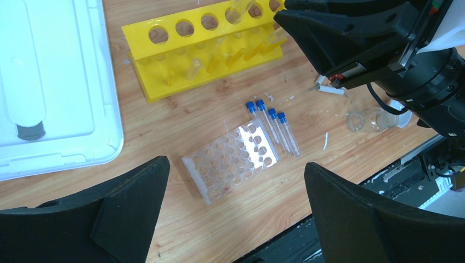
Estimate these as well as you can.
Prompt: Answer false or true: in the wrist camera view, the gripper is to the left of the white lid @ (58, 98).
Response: False.

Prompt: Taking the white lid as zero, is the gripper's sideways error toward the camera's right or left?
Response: Right.

